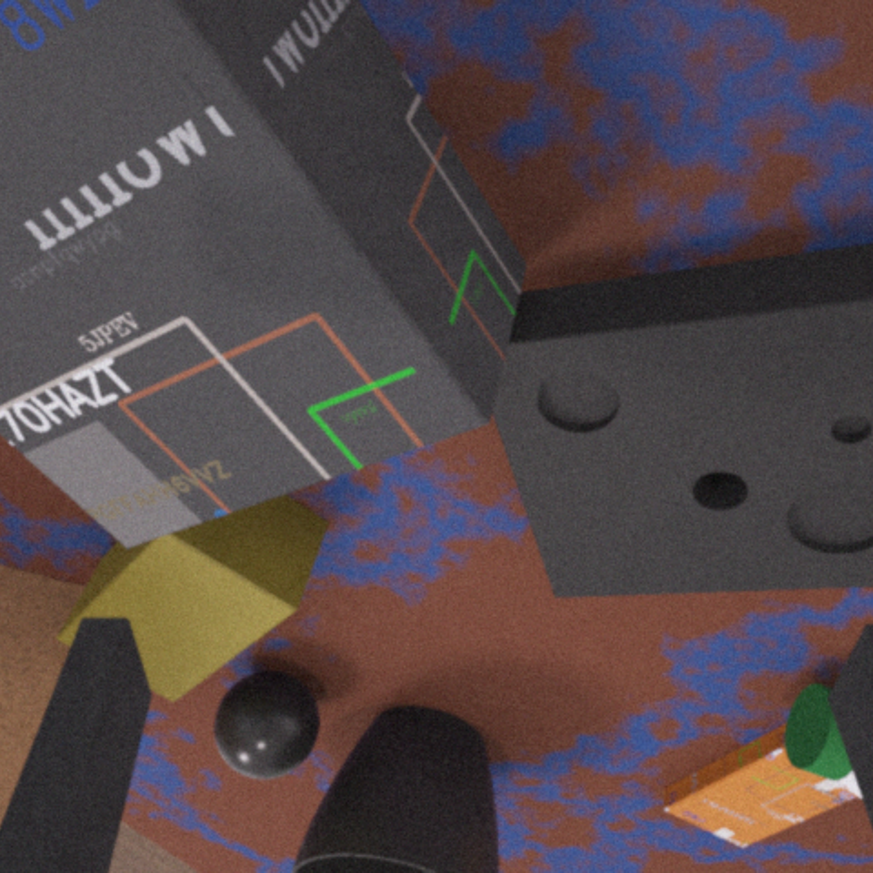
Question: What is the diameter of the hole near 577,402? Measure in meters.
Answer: 0.022

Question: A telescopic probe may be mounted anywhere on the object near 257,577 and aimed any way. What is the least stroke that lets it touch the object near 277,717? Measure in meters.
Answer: 0.024

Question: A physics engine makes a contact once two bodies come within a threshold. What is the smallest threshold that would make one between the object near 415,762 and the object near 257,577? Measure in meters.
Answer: 0.073

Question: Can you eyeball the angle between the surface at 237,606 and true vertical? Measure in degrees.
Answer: 90

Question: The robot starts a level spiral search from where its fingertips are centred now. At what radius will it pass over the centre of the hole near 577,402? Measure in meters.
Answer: 0.067

